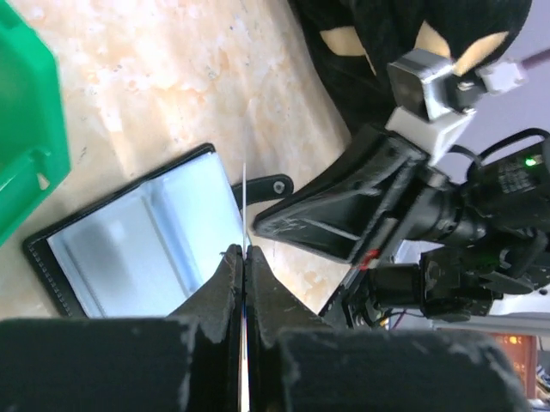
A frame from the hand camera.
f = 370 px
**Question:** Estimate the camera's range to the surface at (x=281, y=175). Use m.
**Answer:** It's roughly 0.299 m from the lens.

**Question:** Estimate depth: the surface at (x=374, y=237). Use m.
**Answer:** I'd say 0.284 m.

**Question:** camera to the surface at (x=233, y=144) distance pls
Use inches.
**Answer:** 12.5 in, roughly.

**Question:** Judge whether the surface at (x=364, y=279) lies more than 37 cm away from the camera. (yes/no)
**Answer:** yes

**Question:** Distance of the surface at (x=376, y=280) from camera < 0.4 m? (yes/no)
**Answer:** no

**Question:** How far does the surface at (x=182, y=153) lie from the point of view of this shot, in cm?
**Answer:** It's roughly 26.5 cm from the lens.

